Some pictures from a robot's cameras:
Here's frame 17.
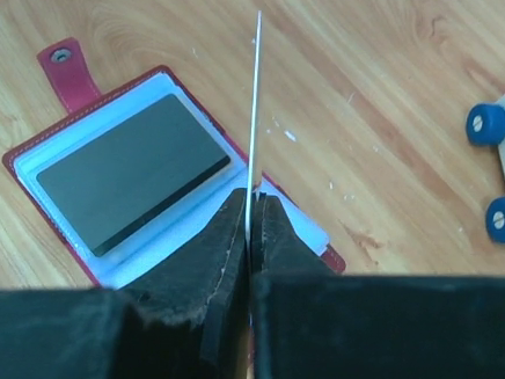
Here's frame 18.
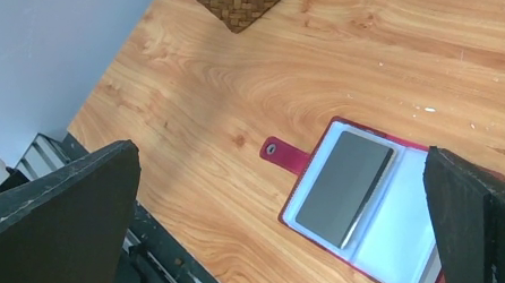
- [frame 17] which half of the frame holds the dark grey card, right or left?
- Left
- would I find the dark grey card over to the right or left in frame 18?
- Right
